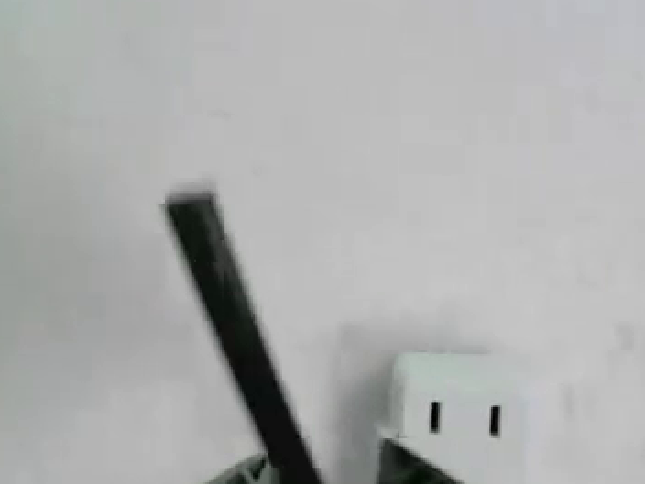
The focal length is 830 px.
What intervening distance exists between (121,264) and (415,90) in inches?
3.16

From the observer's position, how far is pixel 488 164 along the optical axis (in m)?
0.199

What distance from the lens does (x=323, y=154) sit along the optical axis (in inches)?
7.80

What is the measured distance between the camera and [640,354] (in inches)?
7.82

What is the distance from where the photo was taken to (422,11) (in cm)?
19.9

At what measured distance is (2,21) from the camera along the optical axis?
19.7cm

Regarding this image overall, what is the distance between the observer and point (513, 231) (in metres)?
0.199

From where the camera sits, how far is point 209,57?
19.8 centimetres

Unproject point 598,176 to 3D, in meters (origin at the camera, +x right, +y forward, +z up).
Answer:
(0.066, 0.199, 0.015)

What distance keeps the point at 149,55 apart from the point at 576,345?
0.401ft

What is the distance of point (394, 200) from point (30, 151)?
8.5 cm

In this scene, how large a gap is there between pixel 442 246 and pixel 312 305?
0.034 metres

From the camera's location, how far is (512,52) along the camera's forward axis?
19.9 cm

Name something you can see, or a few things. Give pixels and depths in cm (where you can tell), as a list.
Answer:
- black cord (235, 338)
- white outlet socket (460, 418): 17.6 cm

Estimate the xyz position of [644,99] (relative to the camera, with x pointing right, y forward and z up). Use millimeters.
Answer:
(76, 200, 34)
